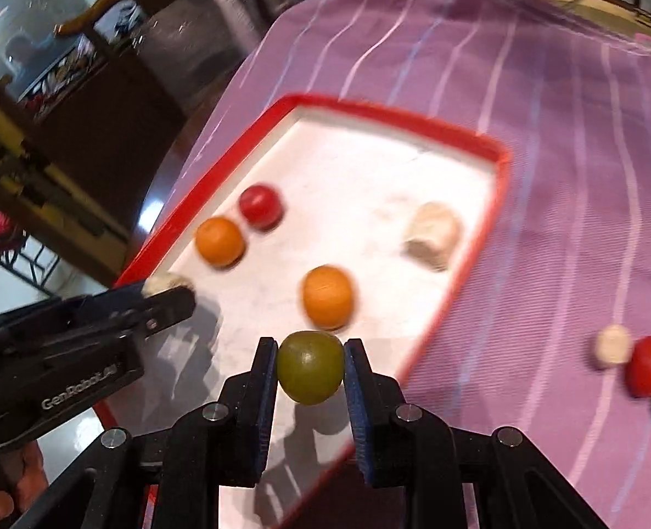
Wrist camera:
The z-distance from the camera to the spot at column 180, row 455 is 5.9 cm.
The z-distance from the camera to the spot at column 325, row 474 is 14.2 cm.
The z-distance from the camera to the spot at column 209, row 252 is 21.9 cm.
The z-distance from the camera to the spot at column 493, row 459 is 6.2 cm.
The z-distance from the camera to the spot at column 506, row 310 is 16.6 cm.
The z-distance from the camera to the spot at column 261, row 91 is 31.6 cm.
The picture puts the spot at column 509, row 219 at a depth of 19.0 cm.
